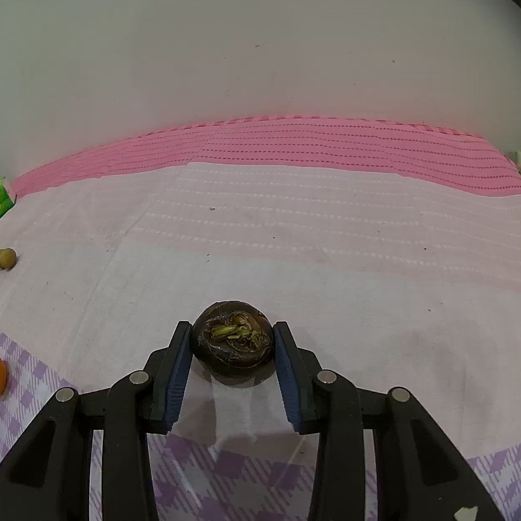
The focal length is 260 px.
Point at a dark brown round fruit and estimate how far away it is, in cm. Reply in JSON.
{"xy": [232, 343], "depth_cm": 10.3}
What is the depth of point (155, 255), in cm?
18.7
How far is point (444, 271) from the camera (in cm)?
13.2
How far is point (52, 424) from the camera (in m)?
0.049
